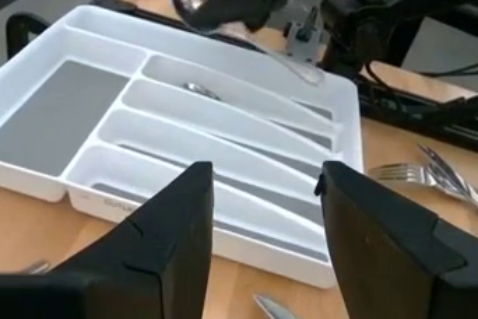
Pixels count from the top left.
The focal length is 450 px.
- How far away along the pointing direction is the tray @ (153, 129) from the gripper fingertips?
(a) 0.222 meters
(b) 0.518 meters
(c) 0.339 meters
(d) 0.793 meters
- c
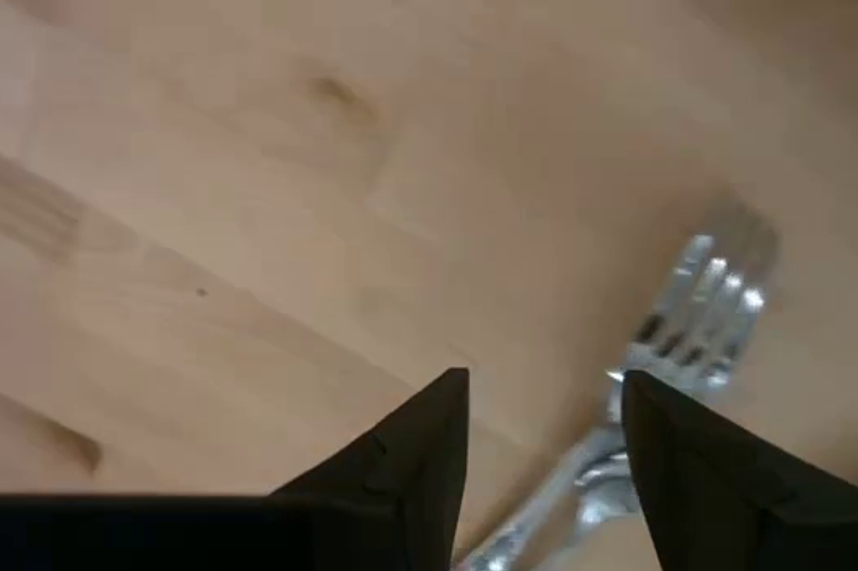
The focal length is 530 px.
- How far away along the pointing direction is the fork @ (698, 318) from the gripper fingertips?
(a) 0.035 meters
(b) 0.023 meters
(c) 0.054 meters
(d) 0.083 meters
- c
